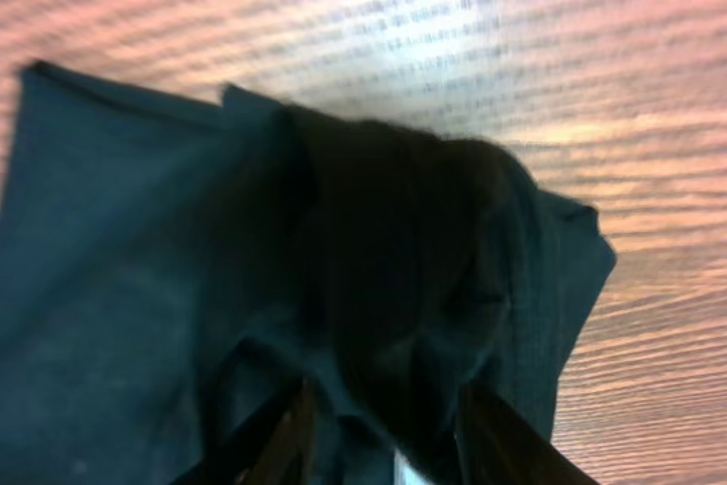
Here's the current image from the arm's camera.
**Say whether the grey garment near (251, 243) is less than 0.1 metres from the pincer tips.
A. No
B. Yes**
B

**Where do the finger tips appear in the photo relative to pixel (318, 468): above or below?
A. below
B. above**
B

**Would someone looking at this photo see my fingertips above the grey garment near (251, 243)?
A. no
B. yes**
A

